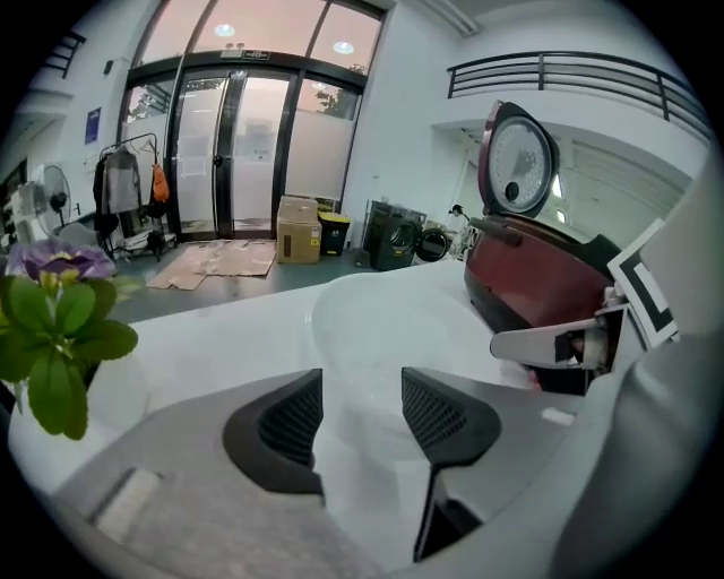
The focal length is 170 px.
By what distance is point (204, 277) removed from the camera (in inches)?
51.43

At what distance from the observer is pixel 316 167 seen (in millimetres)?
2125

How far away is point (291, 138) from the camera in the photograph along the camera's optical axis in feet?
5.769

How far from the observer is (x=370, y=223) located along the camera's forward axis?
7.206 ft

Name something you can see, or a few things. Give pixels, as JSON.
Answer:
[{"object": "translucent white steamer tray", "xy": [385, 329]}, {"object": "cooker", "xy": [532, 284]}]

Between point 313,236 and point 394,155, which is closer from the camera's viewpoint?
point 313,236

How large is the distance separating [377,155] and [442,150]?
1374 mm

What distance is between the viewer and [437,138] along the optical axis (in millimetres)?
2196

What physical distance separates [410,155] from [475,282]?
2.905 metres

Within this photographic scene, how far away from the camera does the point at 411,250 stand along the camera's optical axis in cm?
222.5

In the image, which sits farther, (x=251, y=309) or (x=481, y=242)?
(x=481, y=242)

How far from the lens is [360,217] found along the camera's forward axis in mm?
2507

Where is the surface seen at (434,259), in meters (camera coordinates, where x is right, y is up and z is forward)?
(1.026, 0.378, 2.186)

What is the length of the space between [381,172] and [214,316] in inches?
108.35

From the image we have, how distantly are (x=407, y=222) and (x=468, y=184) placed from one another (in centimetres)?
253.8

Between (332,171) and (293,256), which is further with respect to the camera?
(332,171)

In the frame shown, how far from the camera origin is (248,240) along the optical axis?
7.156 feet

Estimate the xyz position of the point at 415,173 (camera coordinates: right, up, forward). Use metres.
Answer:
(0.934, 1.890, 2.444)
